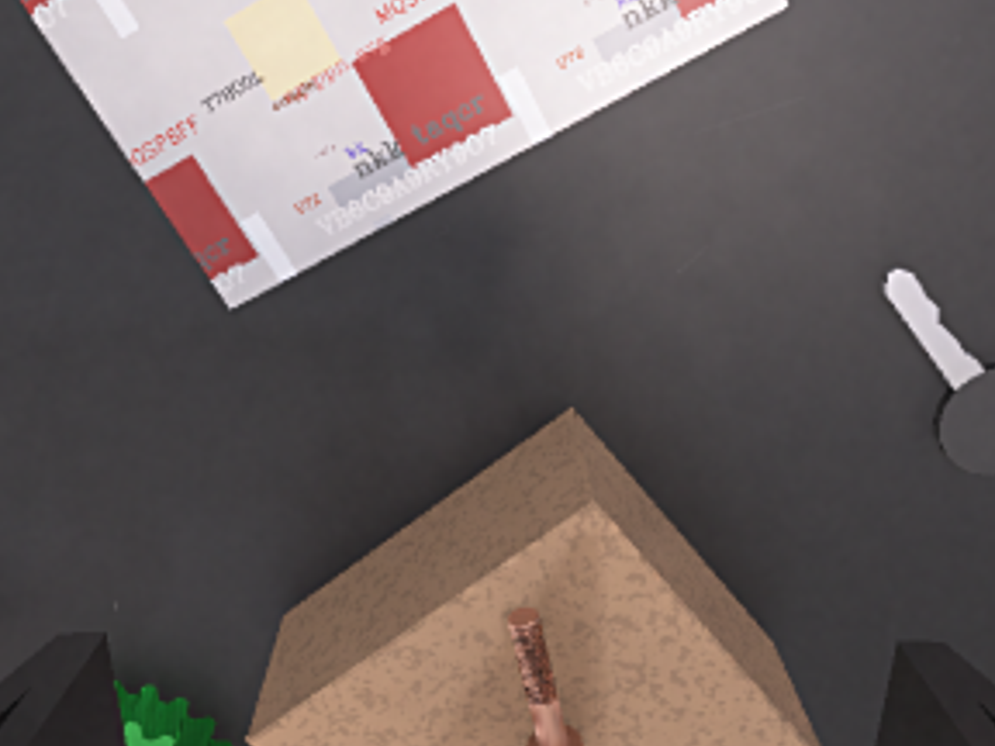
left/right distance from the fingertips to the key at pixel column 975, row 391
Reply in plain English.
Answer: Estimate: 0.105 metres right.
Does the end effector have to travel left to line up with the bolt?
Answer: no
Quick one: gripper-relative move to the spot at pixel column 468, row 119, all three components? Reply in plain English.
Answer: Roughly 0.006 metres left, 0.033 metres up and 0.116 metres forward.
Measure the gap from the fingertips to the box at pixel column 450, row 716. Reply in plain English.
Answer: I'd put it at 0.113 metres.
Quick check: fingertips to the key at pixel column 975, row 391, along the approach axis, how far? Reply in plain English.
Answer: Around 0.124 metres forward.
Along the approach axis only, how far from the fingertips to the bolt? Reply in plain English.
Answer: Close to 0.072 metres.
